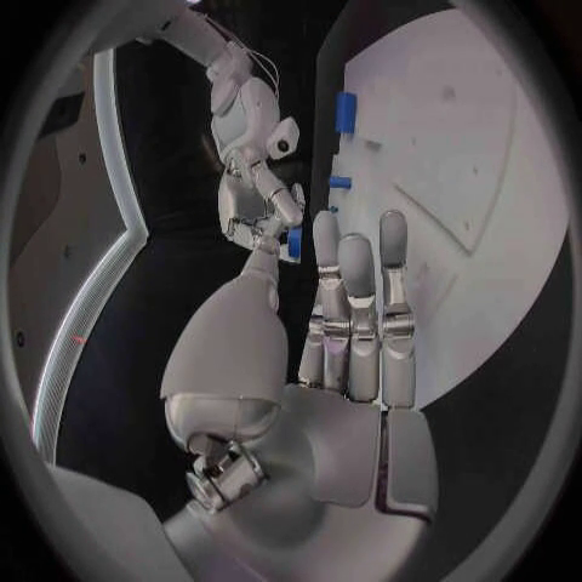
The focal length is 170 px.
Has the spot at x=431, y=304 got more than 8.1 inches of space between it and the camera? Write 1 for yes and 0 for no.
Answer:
0
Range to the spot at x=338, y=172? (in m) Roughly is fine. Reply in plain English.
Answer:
Along the camera's viewing axis, the spot at x=338, y=172 is 0.29 metres out.
